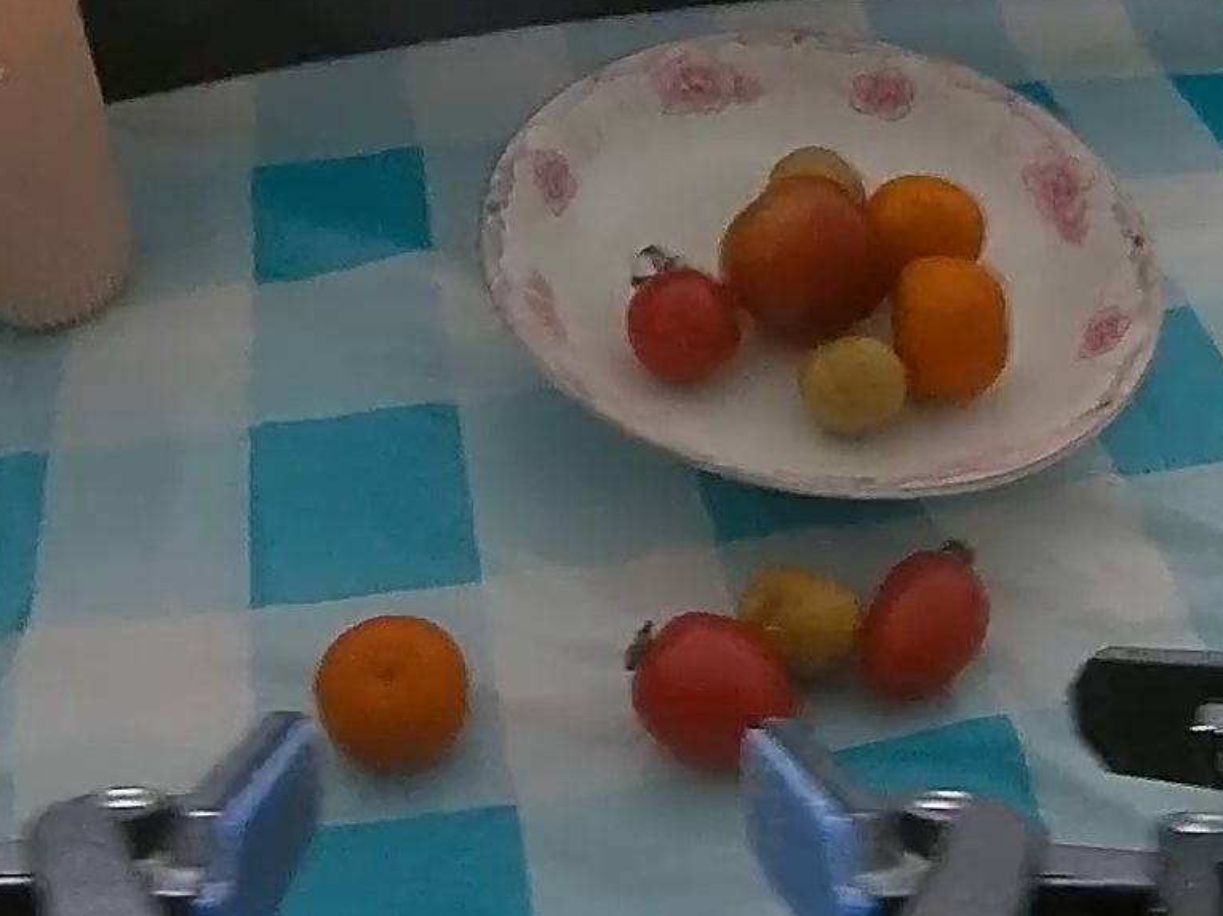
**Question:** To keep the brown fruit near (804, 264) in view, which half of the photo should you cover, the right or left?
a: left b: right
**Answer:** a

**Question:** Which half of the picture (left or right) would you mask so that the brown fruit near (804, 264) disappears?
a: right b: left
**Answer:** a

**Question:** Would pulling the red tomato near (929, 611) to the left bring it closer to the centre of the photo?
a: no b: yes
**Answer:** b

